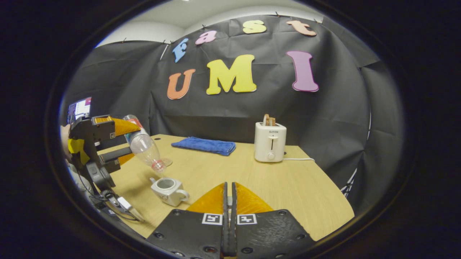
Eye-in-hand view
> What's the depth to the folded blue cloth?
610 mm.
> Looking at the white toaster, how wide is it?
125 mm.
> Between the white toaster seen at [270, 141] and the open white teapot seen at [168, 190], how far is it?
382 mm.
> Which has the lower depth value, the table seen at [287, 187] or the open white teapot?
The open white teapot.
